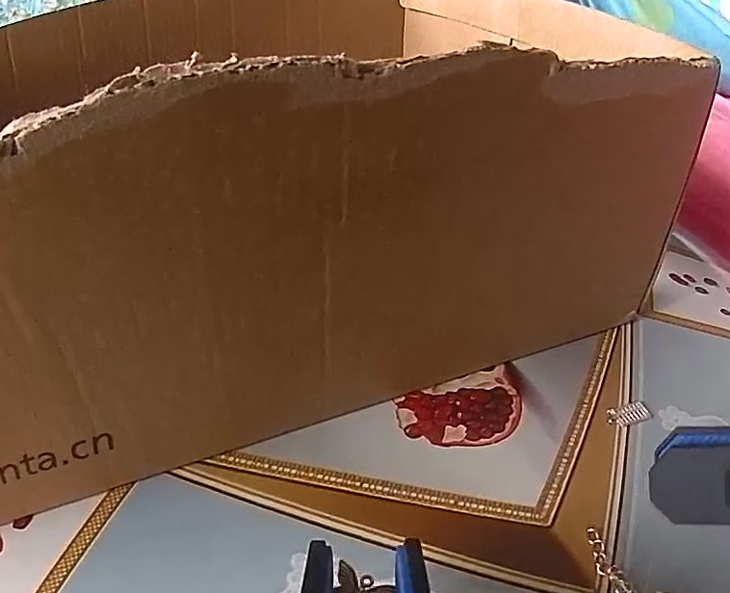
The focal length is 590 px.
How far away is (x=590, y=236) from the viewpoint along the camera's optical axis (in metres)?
0.184

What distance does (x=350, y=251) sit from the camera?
14.6 cm

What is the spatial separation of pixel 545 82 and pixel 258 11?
221mm

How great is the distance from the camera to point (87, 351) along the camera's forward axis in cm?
12.7

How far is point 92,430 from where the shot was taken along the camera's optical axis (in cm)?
14.0

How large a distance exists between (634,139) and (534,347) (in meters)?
0.083

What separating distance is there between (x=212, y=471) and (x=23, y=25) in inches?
9.95

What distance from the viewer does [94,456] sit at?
0.476 ft

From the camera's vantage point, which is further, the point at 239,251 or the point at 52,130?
the point at 239,251

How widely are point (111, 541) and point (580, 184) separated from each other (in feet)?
0.556

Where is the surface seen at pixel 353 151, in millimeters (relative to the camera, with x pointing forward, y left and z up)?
(130, 2, 33)

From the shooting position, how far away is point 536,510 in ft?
0.507

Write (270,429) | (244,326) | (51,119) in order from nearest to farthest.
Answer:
(51,119) → (244,326) → (270,429)

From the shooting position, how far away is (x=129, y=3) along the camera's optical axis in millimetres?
270

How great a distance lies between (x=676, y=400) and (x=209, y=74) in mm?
185

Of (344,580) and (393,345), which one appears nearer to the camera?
(344,580)

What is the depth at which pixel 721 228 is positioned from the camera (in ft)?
1.067

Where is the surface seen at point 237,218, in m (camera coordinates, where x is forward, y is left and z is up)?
(0.127, 0.027, 0.018)

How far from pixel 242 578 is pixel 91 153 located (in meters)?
0.107

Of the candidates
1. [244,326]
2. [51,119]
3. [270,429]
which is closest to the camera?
[51,119]

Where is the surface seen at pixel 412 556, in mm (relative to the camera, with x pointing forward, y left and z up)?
(106, -9, -50)

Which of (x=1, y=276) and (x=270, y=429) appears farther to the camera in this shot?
(x=270, y=429)

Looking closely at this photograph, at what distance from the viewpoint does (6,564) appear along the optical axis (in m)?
0.131
